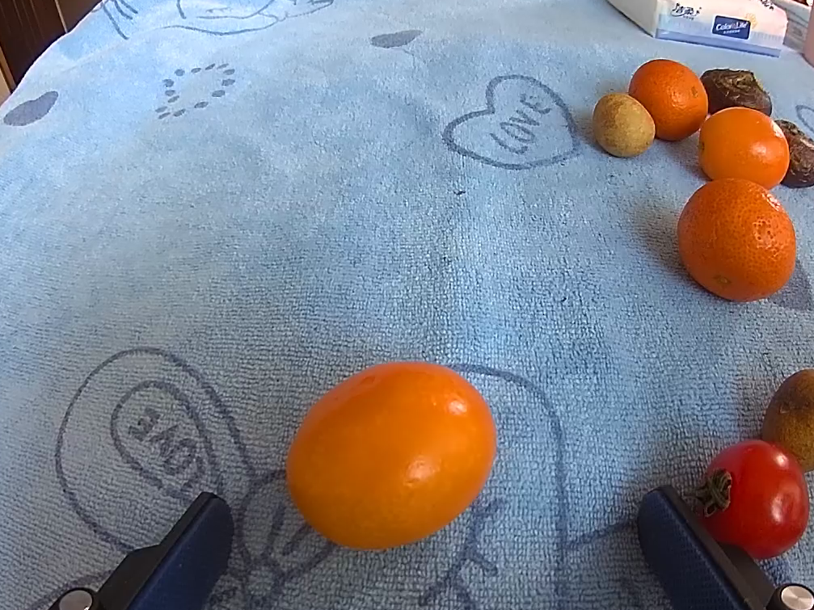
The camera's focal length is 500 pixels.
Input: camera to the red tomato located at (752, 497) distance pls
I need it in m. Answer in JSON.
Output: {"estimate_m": 0.087}
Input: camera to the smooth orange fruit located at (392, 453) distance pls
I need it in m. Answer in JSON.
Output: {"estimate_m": 0.088}
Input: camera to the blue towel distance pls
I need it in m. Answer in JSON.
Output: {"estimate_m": 0.189}
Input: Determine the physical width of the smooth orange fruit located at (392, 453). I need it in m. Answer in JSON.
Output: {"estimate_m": 0.043}
